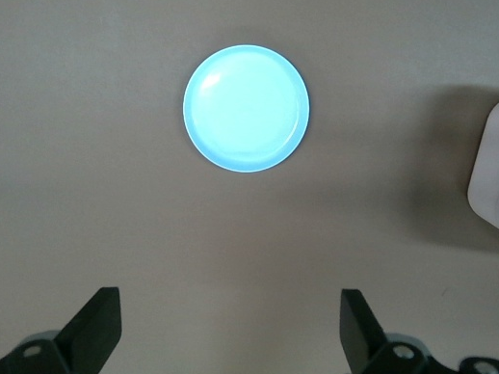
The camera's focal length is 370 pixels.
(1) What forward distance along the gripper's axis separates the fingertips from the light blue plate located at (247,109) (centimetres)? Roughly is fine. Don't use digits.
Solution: Forty-one centimetres
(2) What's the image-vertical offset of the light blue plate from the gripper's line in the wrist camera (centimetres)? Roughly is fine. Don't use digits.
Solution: Twelve centimetres up
